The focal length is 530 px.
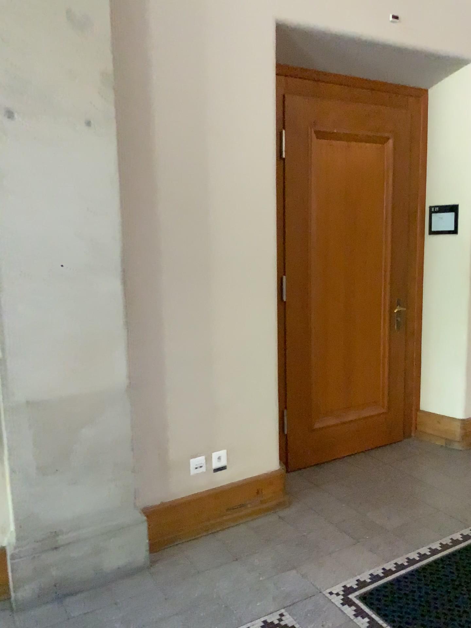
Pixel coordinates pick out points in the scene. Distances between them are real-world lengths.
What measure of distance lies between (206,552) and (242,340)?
1072 mm

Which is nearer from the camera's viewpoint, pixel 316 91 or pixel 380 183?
pixel 316 91

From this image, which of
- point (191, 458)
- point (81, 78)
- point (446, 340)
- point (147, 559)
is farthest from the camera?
point (446, 340)

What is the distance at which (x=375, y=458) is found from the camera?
3.65 m

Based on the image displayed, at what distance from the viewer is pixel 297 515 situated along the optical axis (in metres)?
2.93

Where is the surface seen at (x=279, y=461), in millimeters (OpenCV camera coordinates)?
(262, 895, 3061)

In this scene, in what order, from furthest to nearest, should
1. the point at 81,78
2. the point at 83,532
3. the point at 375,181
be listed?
1. the point at 375,181
2. the point at 83,532
3. the point at 81,78

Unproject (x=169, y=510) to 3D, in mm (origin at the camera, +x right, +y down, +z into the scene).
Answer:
(-334, 1040, 2699)

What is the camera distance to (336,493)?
317cm

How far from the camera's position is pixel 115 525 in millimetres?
2432

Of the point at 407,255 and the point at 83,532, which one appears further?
the point at 407,255

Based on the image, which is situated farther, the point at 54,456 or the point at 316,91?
the point at 316,91

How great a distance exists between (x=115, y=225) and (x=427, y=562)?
2.14 meters

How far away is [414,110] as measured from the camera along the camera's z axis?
363 cm

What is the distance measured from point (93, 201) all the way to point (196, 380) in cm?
104

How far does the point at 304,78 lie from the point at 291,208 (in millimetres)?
790

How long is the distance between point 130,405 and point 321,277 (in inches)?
61.9

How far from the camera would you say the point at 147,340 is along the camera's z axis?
2576 mm

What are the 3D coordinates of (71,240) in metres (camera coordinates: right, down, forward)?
(-0.69, -0.28, 2.22)

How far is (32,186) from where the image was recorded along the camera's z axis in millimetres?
2115

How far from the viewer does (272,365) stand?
2939 millimetres

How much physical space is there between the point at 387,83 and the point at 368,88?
166 mm

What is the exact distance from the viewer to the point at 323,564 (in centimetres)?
250
